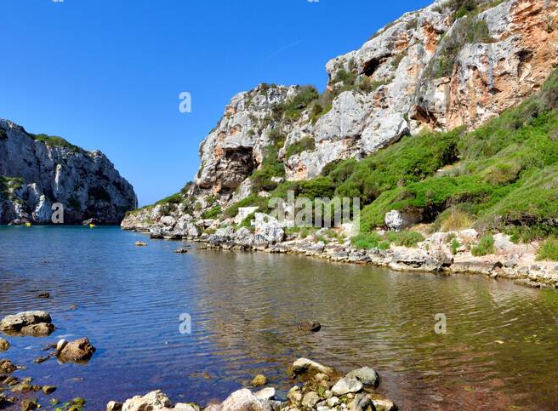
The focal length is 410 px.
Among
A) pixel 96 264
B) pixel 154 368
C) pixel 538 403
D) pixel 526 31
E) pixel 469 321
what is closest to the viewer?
pixel 538 403

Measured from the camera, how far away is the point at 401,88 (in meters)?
65.6

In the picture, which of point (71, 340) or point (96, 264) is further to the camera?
point (96, 264)

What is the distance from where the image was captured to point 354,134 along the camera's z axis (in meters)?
69.2

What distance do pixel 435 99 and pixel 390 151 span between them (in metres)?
9.32

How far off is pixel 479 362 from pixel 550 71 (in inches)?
1938

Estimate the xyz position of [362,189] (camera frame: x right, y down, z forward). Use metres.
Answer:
(11.18, -1.78, 52.75)

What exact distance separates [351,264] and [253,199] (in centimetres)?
4472

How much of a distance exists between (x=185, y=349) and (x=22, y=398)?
4510mm

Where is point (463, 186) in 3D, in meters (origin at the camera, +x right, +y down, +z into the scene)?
(16.92, -1.53, 36.19)

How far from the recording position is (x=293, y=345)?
1306cm

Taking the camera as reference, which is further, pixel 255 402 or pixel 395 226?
pixel 395 226

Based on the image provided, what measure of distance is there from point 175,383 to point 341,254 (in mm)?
28993

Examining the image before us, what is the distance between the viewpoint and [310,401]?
8.51 meters

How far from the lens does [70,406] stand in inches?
343

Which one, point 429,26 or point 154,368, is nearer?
point 154,368

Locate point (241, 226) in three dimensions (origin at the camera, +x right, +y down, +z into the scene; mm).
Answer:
(-5277, 3722, 63834)

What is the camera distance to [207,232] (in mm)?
70704

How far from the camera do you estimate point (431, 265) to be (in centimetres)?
2868

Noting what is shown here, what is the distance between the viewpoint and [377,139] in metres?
64.6

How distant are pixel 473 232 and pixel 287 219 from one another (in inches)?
1175

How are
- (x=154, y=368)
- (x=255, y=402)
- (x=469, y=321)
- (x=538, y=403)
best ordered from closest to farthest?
(x=255, y=402)
(x=538, y=403)
(x=154, y=368)
(x=469, y=321)

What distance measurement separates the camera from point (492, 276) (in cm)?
2455
